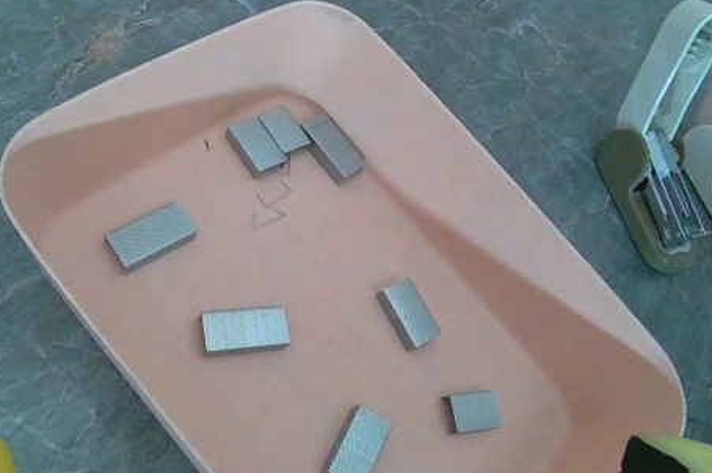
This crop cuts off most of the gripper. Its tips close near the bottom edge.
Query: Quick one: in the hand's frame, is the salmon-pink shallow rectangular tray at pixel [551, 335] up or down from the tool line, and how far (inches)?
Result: down: 2.0 in
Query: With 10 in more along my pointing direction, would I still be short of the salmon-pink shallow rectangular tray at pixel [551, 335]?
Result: no
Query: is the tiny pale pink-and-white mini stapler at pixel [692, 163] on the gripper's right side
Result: yes
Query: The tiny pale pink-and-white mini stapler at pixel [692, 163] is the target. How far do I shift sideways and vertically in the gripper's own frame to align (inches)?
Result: right: 7.3 in / down: 1.0 in
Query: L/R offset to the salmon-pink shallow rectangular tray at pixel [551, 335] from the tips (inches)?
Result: right: 3.2 in
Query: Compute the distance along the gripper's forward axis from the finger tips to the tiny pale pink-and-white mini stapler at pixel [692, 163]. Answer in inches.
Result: 8.8 in
